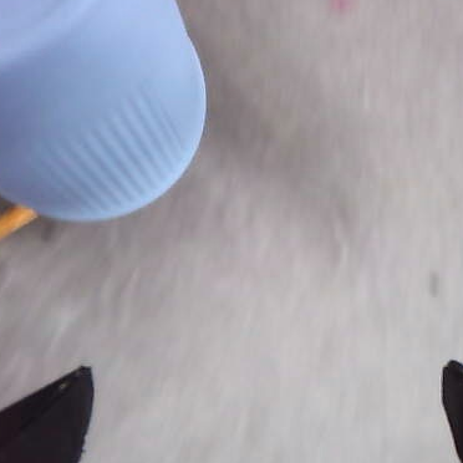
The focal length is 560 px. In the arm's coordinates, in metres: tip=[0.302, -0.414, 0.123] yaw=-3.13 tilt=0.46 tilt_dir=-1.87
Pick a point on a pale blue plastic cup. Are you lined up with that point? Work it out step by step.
Pale blue plastic cup: pixel (56, 80)
Spot straight below the gripper: (231, 352)
Gap right in the image ≈ -0.041 m
Gap up in the image ≈ 0.056 m
Image right, in the arm's axes = (cos(yaw), sin(yaw)) = (cos(-3.13), sin(-3.13)) = (-1.000, -0.012)
Image up, in the arm's axes = (-sin(yaw), cos(yaw)) = (0.012, -1.000)
Move = gap right * image right + gap up * image up = -0.041 * (-1.000, -0.012) + 0.056 * (0.012, -1.000) = (0.042, -0.056) m
Target = tip + move = (0.302, -0.414) + (0.042, -0.056) = (0.344, -0.470) m
Distance to move = sqrt(0.042^2 + (-0.056)^2) = 0.070 m
Lined up (within 0.02 m)? 0.070 >= 0.02, so no
